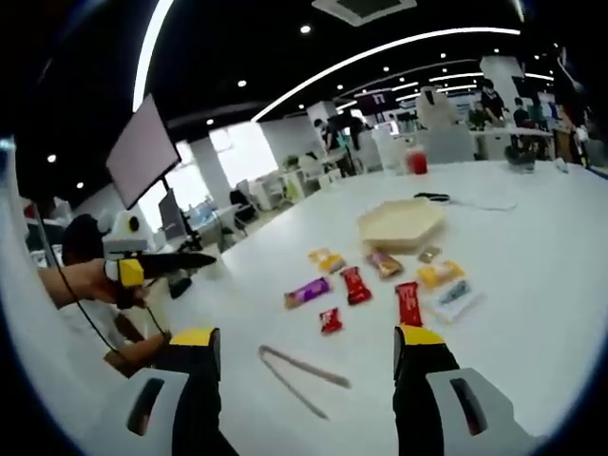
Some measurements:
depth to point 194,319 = 16 in.
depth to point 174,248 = 30 in.
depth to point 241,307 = 15 in.
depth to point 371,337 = 9 in.
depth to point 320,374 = 8 in.
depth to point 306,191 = 158 in.
